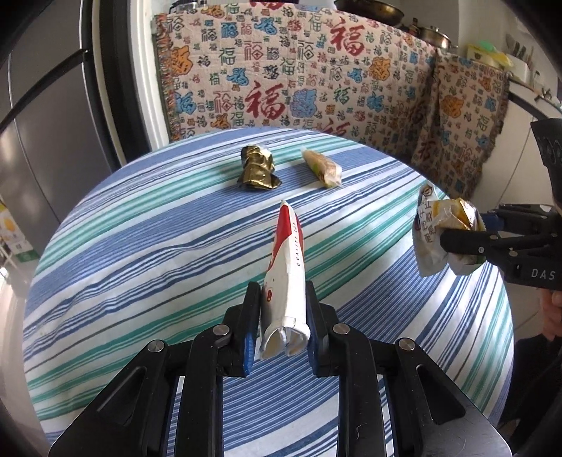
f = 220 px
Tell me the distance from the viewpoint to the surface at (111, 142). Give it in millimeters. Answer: approximately 460 millimeters
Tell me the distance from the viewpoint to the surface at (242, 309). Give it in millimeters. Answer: approximately 88 millimeters
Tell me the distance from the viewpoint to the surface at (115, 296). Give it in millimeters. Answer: approximately 161 millimeters
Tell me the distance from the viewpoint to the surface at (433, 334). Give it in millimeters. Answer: approximately 144 millimeters
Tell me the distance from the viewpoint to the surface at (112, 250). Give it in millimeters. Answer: approximately 199 millimeters
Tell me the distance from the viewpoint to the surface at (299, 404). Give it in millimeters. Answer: approximately 115 millimeters
